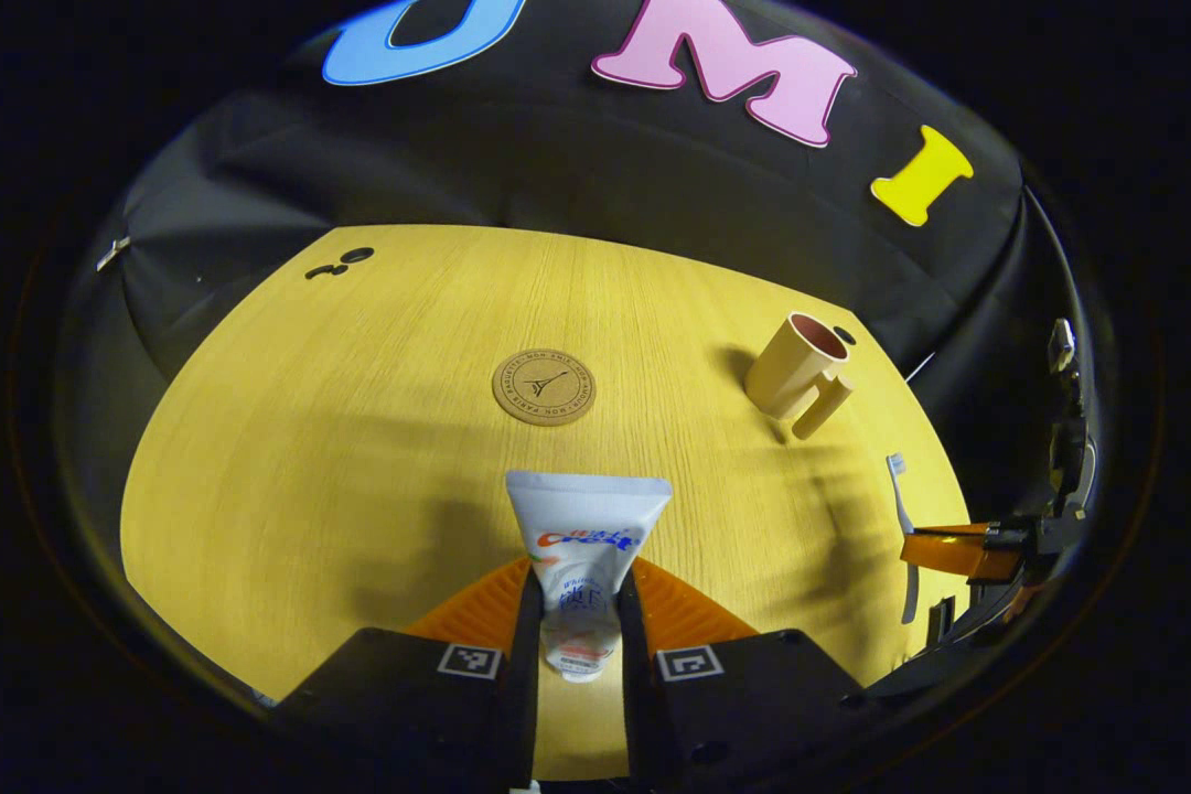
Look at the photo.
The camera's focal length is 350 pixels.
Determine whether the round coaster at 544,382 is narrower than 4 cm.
nope
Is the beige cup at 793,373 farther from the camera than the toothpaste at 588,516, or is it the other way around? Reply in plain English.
Given the beige cup at 793,373 and the toothpaste at 588,516, the farther one from the lens is the beige cup.
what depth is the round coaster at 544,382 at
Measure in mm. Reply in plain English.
The distance between the lens and the round coaster at 544,382 is 308 mm.
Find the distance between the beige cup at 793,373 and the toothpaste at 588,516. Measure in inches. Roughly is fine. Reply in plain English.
The Euclidean distance from the beige cup at 793,373 to the toothpaste at 588,516 measures 11 in.
